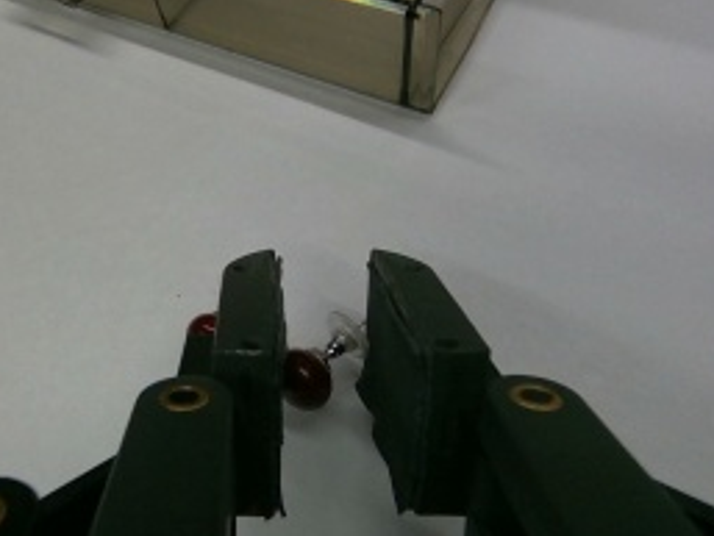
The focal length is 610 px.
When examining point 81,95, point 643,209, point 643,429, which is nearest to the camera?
point 643,429

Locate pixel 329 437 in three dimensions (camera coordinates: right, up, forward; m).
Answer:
(-0.005, -0.029, 0.105)

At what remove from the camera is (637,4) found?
0.164 metres

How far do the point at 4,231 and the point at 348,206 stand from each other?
0.272 feet

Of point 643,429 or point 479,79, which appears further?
point 479,79

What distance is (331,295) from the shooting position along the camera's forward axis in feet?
0.405

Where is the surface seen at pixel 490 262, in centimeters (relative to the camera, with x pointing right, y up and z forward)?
(2.7, 0.1, 12.9)

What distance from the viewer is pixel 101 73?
0.523ft

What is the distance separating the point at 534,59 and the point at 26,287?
134 millimetres

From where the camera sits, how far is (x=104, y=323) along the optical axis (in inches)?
4.86

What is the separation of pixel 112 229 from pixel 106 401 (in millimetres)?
41

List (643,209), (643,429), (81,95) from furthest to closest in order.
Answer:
(81,95), (643,209), (643,429)

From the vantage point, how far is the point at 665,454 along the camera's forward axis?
0.111 metres

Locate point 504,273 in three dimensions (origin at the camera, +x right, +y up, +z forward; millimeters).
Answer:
(29, -1, 128)

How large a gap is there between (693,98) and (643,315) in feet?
0.191

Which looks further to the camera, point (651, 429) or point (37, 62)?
point (37, 62)

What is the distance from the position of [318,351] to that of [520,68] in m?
0.097

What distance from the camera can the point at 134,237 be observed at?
134 millimetres

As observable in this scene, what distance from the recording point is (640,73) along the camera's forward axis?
6.02 inches

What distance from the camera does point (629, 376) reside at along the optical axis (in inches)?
4.63

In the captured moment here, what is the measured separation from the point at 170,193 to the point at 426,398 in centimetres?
9.0

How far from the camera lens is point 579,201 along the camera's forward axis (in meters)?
0.136

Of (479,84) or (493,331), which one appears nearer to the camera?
(493,331)
